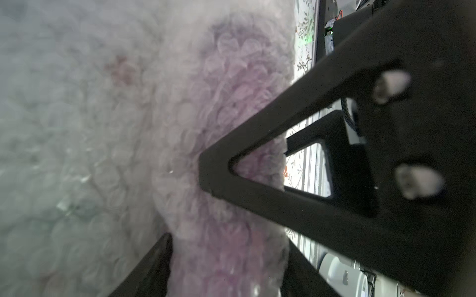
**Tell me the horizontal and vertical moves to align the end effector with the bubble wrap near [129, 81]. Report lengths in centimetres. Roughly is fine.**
left: 4; up: 8

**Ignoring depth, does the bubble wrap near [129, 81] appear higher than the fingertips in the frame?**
yes

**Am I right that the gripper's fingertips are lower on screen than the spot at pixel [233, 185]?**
yes

